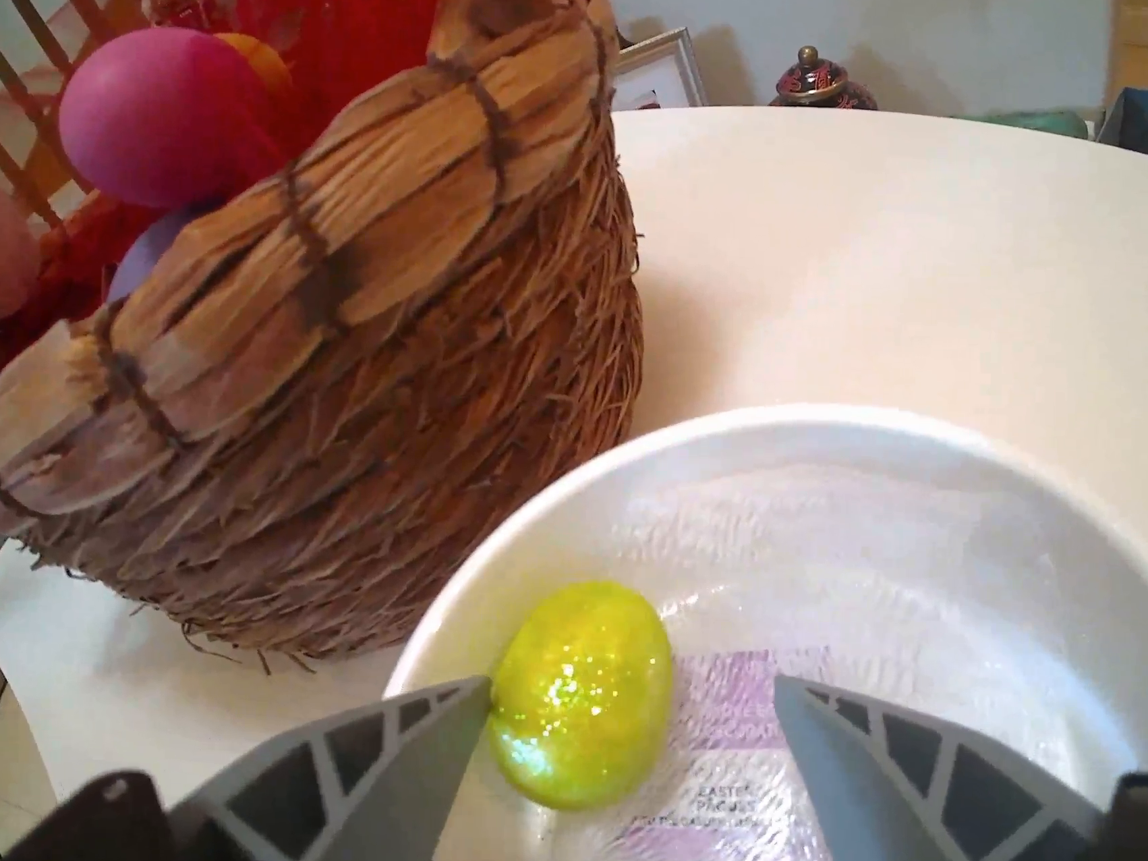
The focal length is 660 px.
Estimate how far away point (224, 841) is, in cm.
6.7
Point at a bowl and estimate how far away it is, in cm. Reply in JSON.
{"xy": [997, 490], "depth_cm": 11.2}
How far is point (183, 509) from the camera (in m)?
0.124
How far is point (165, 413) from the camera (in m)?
0.105
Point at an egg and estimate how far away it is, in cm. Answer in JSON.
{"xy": [581, 699], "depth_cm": 11.8}
